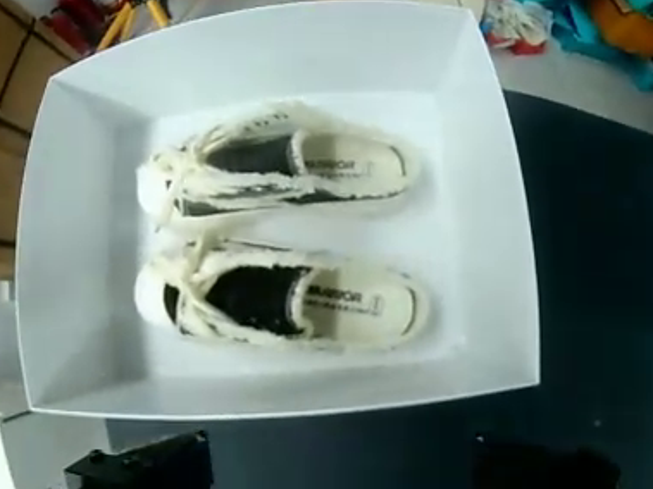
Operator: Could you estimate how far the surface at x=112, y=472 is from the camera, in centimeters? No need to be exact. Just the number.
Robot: 6
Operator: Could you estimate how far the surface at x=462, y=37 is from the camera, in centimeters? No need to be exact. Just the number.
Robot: 26
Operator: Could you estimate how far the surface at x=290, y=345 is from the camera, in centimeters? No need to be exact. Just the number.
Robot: 24
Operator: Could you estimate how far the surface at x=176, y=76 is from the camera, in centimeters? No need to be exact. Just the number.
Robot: 30
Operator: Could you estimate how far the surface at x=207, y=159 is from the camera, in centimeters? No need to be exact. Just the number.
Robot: 29
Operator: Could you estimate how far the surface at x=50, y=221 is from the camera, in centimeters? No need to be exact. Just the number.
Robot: 25
